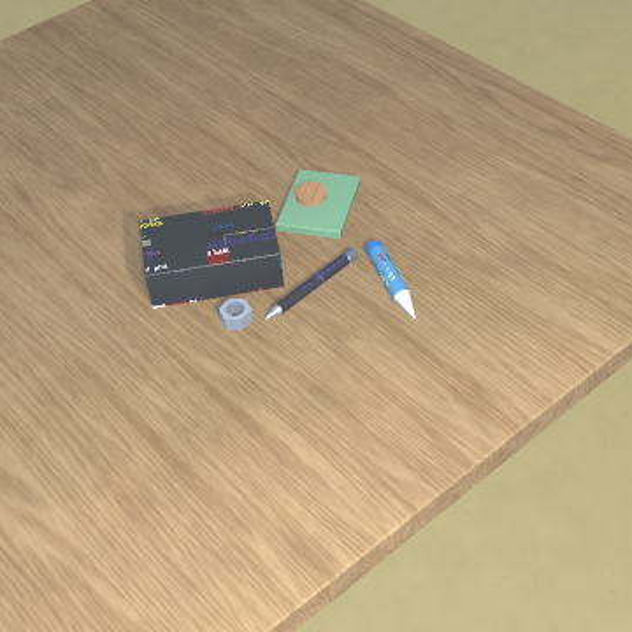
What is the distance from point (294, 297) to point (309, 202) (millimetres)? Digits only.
126
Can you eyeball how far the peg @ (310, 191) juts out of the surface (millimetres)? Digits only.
7
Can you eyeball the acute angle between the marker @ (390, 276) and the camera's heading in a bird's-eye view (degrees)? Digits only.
15
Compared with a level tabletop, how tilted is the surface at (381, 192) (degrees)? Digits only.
0
